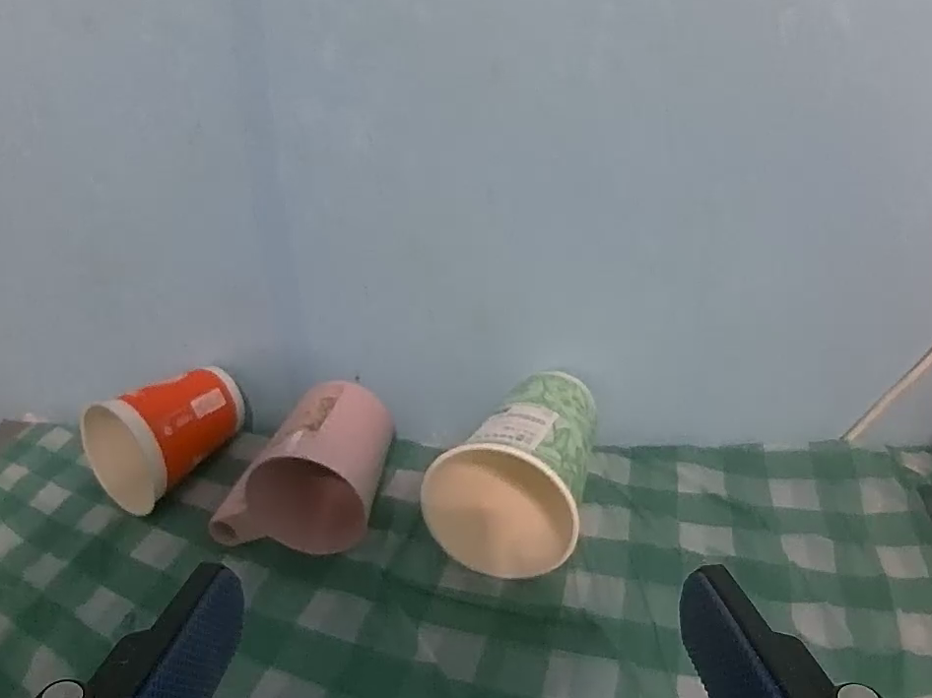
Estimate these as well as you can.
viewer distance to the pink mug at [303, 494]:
37.0 centimetres
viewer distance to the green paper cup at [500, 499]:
37.7 centimetres
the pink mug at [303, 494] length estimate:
11.1 centimetres
